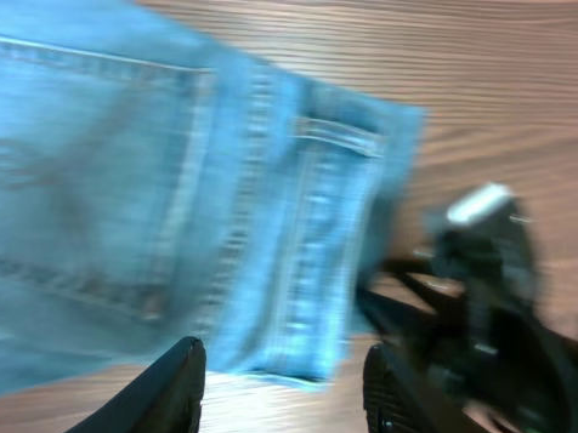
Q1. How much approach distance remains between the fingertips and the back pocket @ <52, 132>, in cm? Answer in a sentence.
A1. Ignoring sideways offset, the back pocket @ <52, 132> is ahead of the fingertips along the tool axis by 15.4 cm.

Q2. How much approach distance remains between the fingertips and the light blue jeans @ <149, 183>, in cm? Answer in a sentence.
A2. Ignoring sideways offset, the light blue jeans @ <149, 183> is ahead of the fingertips along the tool axis by 15.2 cm.

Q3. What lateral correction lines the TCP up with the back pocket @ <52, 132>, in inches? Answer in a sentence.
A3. The left/right displacement of the back pocket @ <52, 132> relative to the tool tip is 5.3 in to the left.

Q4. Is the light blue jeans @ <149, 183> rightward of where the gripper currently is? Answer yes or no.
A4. No

